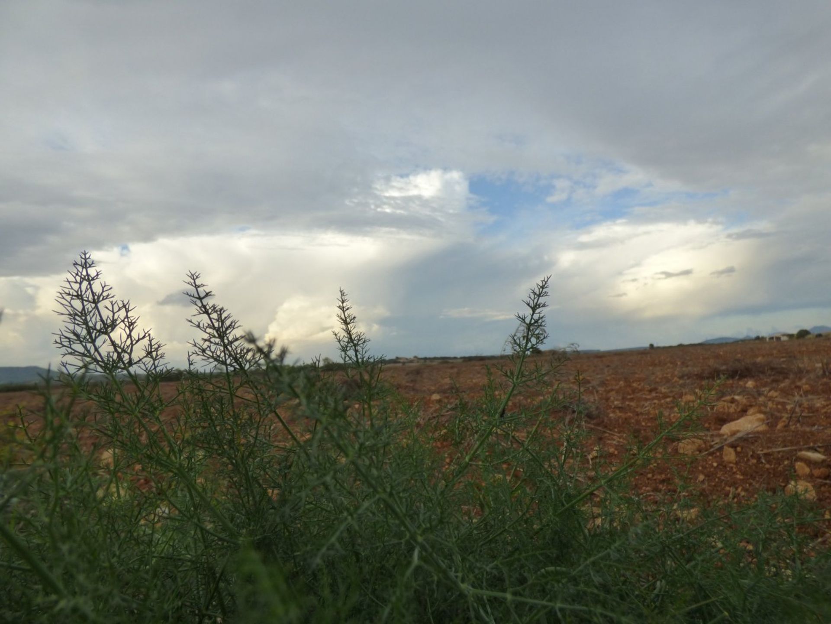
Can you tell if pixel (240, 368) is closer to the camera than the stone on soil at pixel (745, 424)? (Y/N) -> Y
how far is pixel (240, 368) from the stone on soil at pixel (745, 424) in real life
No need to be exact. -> about 2.3 meters
